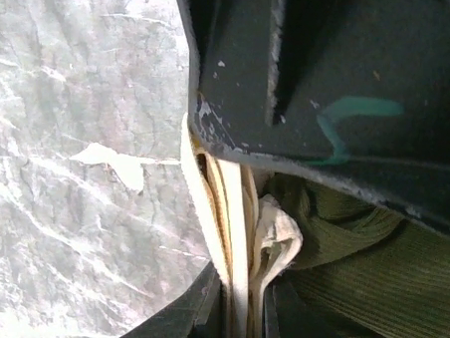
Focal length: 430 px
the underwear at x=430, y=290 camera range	4.9 inches
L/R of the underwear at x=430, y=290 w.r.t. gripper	right
